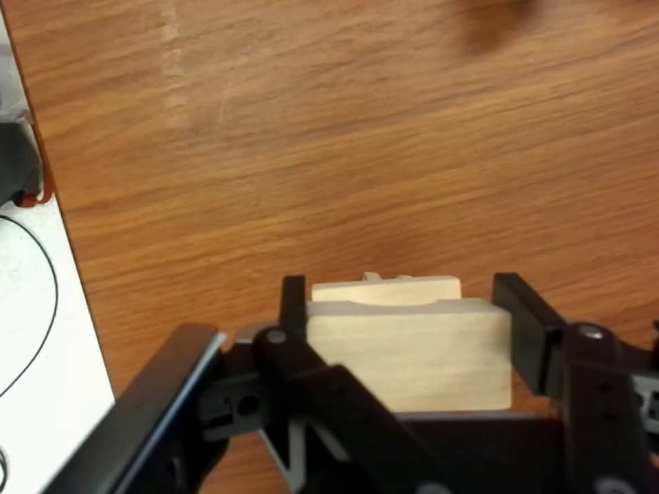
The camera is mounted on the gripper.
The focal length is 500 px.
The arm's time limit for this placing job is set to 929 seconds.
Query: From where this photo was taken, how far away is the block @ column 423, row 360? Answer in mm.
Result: 153 millimeters
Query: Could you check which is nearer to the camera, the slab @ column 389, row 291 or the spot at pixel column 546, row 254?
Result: The slab @ column 389, row 291
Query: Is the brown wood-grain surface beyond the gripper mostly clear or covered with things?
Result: It is mostly clear.
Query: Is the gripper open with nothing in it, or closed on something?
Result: It is closed on a pale wooden block.
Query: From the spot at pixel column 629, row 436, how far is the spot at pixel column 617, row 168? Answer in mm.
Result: 201 millimeters
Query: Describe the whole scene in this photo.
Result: A black gripper is seen from above over a brown wood-grain surface, with pale wooden pieces near its jaws. On the left there is a white area with a thin black cable and a dark object at the edge.
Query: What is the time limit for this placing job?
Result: The time limit is 929 seconds.
